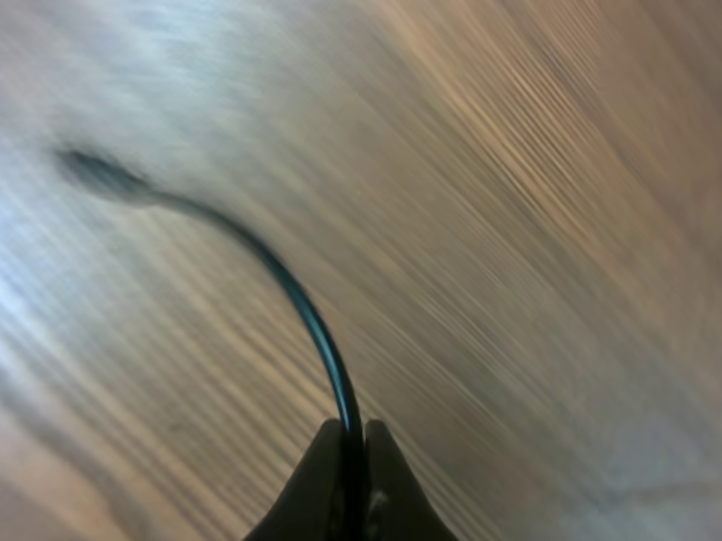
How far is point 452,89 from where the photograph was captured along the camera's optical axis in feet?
0.737

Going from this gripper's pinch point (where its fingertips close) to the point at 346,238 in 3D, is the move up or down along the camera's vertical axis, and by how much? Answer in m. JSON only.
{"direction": "up", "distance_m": 0.049}

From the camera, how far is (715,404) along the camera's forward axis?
265 mm

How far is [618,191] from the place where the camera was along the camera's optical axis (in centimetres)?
24.1

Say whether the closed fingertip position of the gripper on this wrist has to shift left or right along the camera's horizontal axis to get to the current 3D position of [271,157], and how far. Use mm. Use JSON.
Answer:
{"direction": "left", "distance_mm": 39}

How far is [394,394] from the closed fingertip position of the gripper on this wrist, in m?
0.152

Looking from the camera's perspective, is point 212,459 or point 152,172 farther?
point 212,459

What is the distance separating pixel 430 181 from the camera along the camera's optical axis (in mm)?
230

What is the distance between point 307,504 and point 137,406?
0.200m

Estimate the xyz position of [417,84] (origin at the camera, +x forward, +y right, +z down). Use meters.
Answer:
(0.223, 0.026, -0.085)

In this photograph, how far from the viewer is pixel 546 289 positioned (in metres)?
0.244

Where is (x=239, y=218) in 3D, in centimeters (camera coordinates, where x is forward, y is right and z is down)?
(22.3, -5.5, -2.4)

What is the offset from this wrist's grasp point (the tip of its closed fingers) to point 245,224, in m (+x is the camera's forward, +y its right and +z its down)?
(0.128, -0.051, -0.055)

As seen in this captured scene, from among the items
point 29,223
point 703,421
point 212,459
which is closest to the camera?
point 29,223

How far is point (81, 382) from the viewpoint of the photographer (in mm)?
226

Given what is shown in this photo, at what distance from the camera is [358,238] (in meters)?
0.230

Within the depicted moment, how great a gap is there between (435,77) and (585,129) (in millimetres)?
78

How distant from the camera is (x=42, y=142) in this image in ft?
0.685

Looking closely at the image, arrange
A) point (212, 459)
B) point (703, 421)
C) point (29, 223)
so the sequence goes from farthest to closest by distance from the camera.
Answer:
point (703, 421), point (212, 459), point (29, 223)

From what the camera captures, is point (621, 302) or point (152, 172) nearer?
point (152, 172)

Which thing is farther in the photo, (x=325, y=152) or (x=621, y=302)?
(x=621, y=302)

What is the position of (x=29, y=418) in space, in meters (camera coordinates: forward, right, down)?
(0.226, -0.156, 0.070)

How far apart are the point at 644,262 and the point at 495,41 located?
0.133 m

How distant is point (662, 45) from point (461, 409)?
20.3 cm

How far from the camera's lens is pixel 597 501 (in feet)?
0.873

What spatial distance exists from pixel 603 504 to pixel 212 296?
0.238 metres

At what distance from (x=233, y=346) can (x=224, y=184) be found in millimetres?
76
